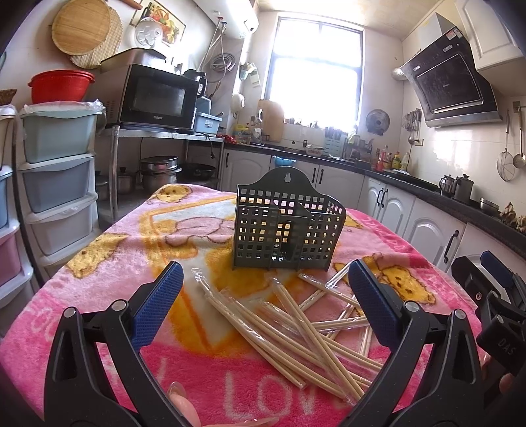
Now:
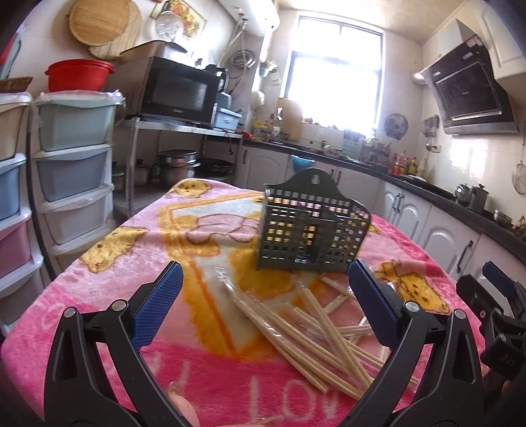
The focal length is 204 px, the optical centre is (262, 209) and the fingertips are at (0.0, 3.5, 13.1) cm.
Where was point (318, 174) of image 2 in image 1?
[290, 172]
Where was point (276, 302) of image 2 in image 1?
[251, 299]
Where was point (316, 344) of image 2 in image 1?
[292, 340]
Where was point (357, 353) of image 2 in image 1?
[334, 348]
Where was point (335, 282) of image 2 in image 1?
[312, 279]
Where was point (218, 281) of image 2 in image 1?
[195, 281]
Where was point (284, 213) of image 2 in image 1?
[257, 212]
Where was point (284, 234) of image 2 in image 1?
[258, 233]
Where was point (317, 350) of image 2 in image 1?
[293, 346]
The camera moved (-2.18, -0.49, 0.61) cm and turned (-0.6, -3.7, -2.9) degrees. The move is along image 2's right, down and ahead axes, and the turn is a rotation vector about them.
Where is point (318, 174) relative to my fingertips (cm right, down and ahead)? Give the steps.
Same point in image 1: (290, 172)
Lens distortion: too large to triangulate
Depth ~ 33.8 cm
Right of the camera ~ 9.6 cm
Down from the camera ~ -6.0 cm
From the fingertips = (right, down, depth) - fingertips = (9.6, -6.0, 33.8) - (0.0, 3.5, 13.1) = (9.6, -9.5, 20.7) cm
Would the fingertips close on that exact spot? no
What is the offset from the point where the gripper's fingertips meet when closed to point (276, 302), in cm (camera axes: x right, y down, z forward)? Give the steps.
Same point in image 1: (251, 299)
Lens distortion: too large to triangulate
Depth ~ 24.4 cm
Right of the camera ~ 1.8 cm
Down from the camera ~ 12.0 cm
From the fingertips = (right, down, depth) - fingertips = (1.8, 12.0, 24.4) - (0.0, 3.5, 13.1) = (1.8, 8.5, 11.3) cm
Would the fingertips close on that exact spot? no
